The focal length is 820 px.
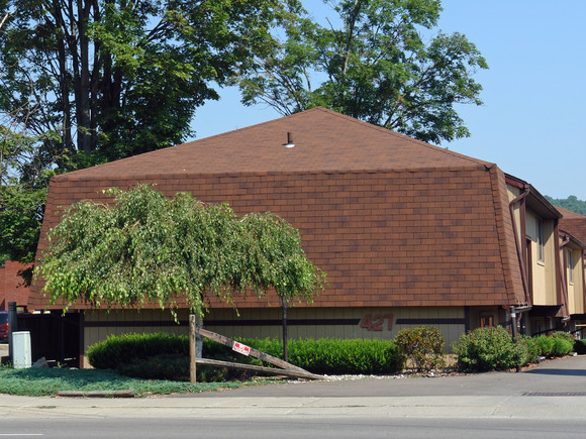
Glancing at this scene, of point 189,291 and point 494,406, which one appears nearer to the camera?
point 494,406

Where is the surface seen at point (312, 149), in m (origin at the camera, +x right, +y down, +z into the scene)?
(0.64, -2.26, 26.61)

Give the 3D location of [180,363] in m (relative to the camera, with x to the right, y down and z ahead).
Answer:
(-2.80, 3.59, 20.41)

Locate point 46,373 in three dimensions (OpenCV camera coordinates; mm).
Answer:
(-6260, 3934, 20945)

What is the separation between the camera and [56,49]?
3810 cm

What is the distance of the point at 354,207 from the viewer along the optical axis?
23849 mm

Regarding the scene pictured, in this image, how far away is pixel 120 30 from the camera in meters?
34.7

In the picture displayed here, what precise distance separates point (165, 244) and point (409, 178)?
8445 mm

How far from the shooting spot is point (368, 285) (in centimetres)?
2307

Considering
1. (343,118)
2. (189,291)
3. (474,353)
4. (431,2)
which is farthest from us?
(431,2)

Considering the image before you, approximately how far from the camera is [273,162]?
2558cm

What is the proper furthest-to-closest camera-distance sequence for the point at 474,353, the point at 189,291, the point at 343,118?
the point at 343,118, the point at 474,353, the point at 189,291

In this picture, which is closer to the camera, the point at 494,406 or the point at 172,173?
the point at 494,406

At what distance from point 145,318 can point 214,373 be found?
462 centimetres

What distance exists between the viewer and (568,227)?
53.7m

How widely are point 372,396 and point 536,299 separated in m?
15.4

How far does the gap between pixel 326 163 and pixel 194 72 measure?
13.0 m

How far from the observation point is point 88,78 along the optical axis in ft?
122

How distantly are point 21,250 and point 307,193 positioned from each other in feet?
50.1

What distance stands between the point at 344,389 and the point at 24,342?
381 inches

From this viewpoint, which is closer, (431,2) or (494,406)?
(494,406)

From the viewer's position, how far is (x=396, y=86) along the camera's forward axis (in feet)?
149

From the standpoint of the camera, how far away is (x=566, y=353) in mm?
31764
